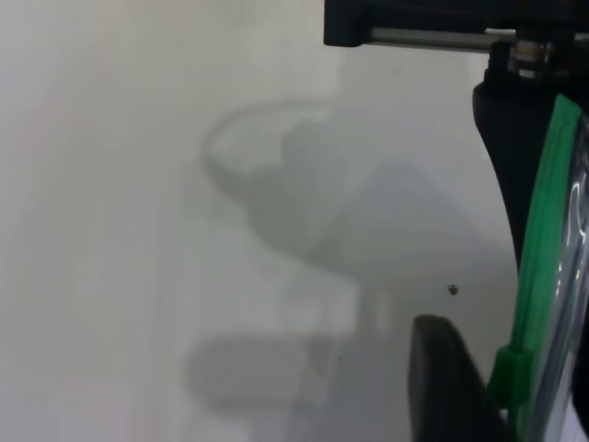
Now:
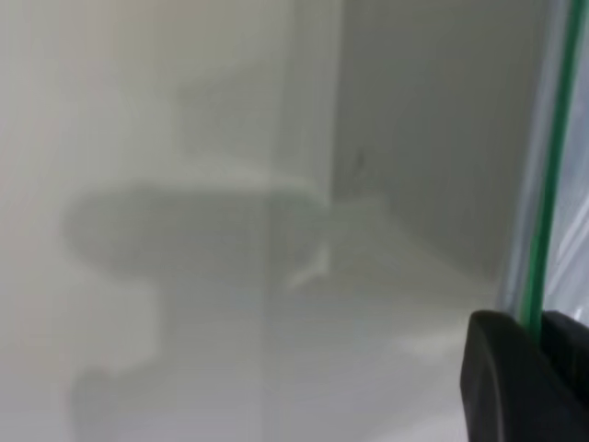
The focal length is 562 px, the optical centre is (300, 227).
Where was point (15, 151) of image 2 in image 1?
out of view
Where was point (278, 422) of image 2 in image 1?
out of view
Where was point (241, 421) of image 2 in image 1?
out of view
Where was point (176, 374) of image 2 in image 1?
out of view
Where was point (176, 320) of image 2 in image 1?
out of view
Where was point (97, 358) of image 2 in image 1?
out of view
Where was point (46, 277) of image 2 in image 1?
out of view
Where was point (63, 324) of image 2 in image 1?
out of view
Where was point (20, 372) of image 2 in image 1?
out of view
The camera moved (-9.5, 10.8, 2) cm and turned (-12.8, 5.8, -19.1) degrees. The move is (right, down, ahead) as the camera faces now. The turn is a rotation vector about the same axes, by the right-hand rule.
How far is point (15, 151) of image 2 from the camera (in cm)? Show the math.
In image 1: out of view, so can't triangulate
Depth by eye ≈ 18.6 cm
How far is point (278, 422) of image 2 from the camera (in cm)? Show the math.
In image 1: out of view, so can't triangulate
Depth by eye ≈ 22.0 cm
